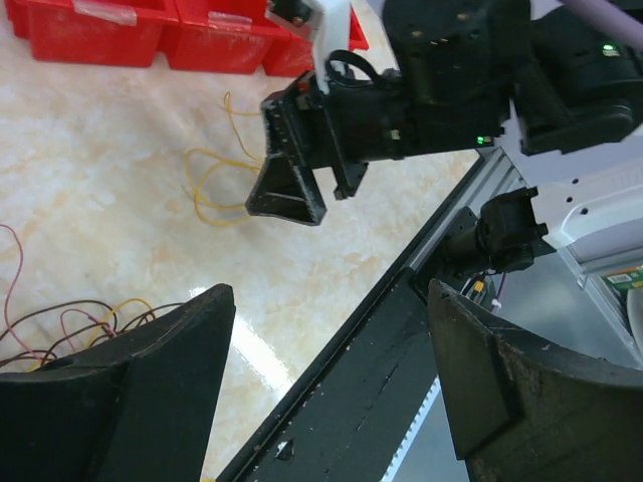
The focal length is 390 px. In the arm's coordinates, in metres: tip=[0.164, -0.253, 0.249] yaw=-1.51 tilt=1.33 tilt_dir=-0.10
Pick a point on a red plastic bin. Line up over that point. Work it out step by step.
Red plastic bin: at (208, 44)
Spot straight below the gripper: (184, 358)
Error right in the image: about -0.033 m, ignoring height (the point only appears right of the landing spot because of the viewpoint)
Error up in the image: about 0.302 m
Image right, in the arm's axes = (cos(yaw), sin(yaw)) = (cos(-1.51), sin(-1.51)) = (0.061, -0.998)
Image up, in the arm's axes = (-sin(yaw), cos(yaw)) = (0.998, 0.061)
Move = error right * image right + error up * image up = -0.033 * (0.061, -0.998) + 0.302 * (0.998, 0.061) = (0.299, 0.051) m
Target = tip + move = (0.164, -0.253) + (0.299, 0.051) = (0.463, -0.202) m
Distance to move = sqrt(0.299^2 + 0.051^2) = 0.303 m
Lined up already (within 0.02 m)? 0.303 >= 0.02, so no
